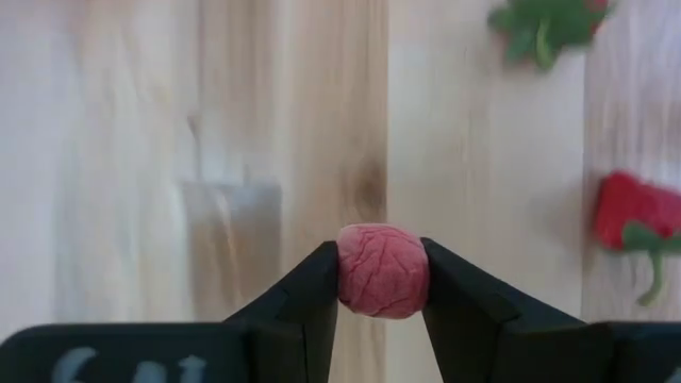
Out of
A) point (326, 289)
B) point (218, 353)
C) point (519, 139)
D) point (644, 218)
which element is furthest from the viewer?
point (519, 139)

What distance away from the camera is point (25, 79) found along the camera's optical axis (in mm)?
133

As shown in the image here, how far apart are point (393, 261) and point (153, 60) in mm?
123

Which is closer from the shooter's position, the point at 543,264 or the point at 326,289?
the point at 326,289

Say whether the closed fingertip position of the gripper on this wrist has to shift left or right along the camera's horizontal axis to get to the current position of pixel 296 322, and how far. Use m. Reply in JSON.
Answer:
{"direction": "left", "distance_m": 0.018}

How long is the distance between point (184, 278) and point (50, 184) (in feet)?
0.208

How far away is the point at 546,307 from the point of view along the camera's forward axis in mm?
63

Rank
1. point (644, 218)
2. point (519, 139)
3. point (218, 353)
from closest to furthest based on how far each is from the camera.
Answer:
point (218, 353)
point (644, 218)
point (519, 139)

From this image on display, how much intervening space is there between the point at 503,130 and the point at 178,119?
13.6 cm

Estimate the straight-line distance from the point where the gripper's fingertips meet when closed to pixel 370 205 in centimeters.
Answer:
3.7

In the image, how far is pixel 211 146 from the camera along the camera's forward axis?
13.9 centimetres

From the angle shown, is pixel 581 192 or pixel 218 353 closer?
pixel 218 353

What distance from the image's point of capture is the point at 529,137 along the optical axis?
149mm

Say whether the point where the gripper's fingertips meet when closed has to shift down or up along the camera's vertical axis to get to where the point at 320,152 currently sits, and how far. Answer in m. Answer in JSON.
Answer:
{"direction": "up", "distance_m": 0.037}

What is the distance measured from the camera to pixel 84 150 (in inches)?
5.30

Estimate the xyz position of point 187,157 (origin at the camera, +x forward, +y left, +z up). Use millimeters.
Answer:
(138, 63, 15)

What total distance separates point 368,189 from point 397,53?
0.059 meters

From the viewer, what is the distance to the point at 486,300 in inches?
2.58

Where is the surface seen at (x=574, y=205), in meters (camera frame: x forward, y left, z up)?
(0.150, -0.101, -0.005)

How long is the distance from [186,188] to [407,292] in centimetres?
9.8

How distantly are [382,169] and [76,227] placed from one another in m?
0.124

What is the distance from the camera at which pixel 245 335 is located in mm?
35

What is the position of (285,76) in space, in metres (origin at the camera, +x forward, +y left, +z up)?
(0.141, 0.024, 0.049)

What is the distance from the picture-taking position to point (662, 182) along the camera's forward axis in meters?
0.154

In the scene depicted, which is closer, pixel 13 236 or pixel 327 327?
pixel 327 327

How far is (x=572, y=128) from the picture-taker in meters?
0.150

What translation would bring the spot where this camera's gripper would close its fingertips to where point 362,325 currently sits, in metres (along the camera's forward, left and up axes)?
(0.034, 0.002, -0.035)
